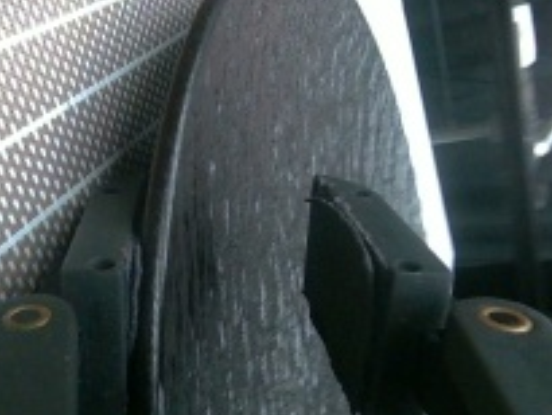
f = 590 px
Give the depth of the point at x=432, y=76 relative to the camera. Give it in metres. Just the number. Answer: 1.772
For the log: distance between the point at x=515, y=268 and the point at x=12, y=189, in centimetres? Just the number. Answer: 146.1
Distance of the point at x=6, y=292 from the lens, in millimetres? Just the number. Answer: 79
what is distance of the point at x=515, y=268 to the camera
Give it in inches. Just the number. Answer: 55.9
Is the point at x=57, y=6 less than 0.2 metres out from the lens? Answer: Yes
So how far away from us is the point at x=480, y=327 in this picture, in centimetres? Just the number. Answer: 6.9
